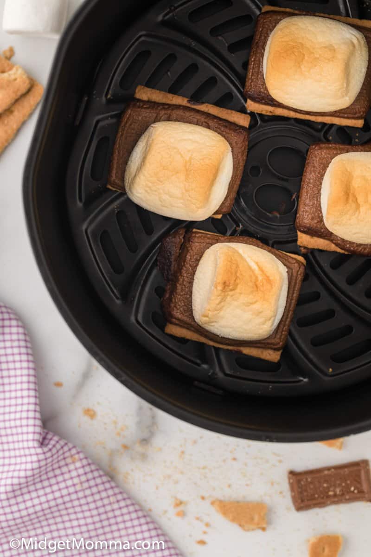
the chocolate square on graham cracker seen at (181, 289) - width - 55 mm
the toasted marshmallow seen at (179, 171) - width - 48 mm
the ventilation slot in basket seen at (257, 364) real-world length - 22 mm
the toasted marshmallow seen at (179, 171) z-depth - 357 mm
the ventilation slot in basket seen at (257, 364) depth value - 382 mm
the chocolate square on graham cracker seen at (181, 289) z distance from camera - 372 mm
